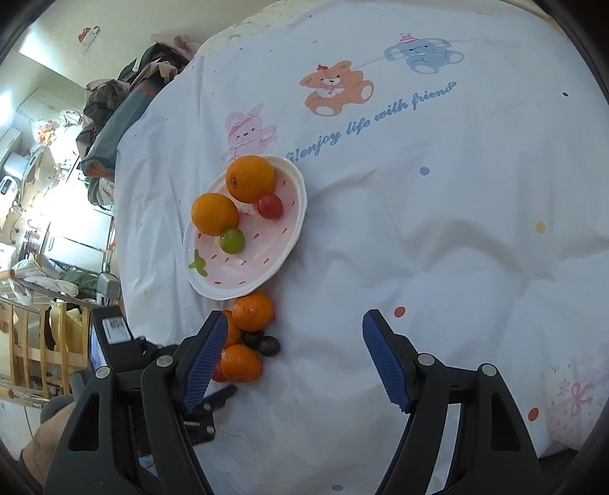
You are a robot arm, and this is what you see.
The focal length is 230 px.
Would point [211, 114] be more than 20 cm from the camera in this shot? yes
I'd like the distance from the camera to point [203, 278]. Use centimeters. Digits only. 28.5
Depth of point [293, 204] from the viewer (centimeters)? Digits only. 26.6
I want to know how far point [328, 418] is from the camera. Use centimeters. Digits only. 16.6
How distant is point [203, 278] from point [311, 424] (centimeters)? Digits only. 21.3
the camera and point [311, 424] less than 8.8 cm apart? no
